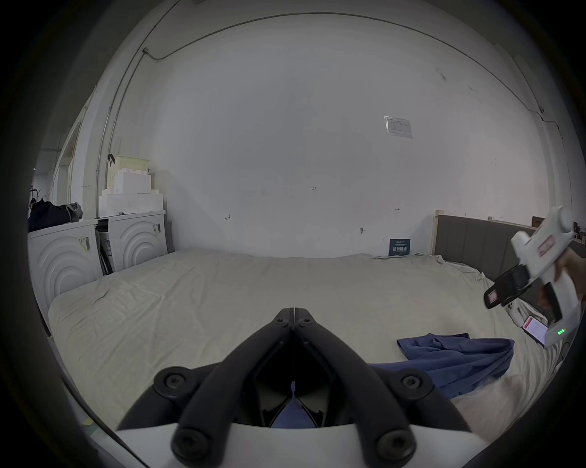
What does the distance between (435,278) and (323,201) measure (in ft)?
2.706

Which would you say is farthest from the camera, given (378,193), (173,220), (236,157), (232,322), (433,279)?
(173,220)

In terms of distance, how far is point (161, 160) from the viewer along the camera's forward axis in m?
1.258

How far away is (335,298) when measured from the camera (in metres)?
0.588

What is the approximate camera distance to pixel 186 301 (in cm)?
51.9

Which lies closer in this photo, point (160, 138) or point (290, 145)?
point (290, 145)

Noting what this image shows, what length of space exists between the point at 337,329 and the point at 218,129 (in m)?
1.516

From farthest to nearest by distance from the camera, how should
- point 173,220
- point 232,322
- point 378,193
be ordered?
point 173,220, point 378,193, point 232,322

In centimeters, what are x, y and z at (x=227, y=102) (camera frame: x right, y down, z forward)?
(-55.3, -110.5, 109.6)

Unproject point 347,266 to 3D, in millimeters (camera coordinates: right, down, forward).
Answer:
(303, 177, 928)

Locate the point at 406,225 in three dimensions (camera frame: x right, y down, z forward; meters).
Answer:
(0.827, -0.070, 1.089)

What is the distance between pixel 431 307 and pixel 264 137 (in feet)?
4.466

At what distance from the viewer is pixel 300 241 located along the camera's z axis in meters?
1.206

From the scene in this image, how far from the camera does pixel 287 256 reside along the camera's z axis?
1232 millimetres

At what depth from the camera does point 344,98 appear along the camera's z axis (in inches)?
39.14

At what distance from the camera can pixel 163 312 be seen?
0.430 metres

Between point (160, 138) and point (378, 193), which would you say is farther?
point (160, 138)

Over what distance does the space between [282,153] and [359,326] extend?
112.2cm

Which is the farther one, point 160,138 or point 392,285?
point 160,138

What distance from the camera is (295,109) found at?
105.6 centimetres

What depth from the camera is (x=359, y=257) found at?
3.497 ft

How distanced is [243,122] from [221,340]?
1.376 m

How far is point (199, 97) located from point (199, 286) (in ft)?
5.382
